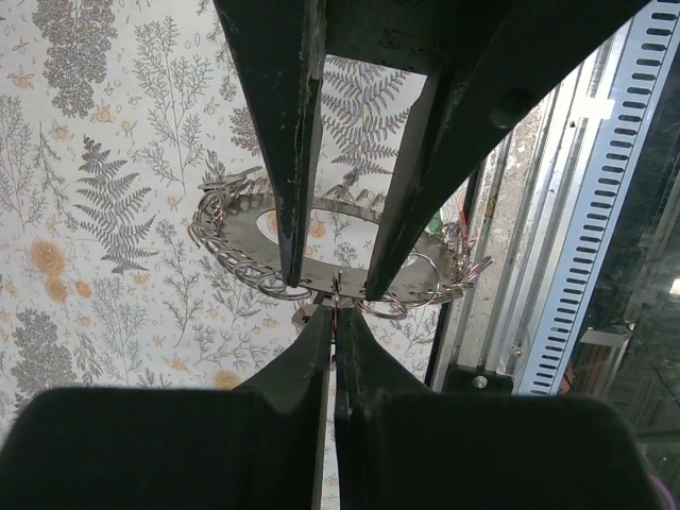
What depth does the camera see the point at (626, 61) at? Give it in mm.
341
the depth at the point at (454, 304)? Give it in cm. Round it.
43
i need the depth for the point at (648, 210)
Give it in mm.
373
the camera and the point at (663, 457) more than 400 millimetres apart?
yep
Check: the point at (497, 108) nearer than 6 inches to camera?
yep
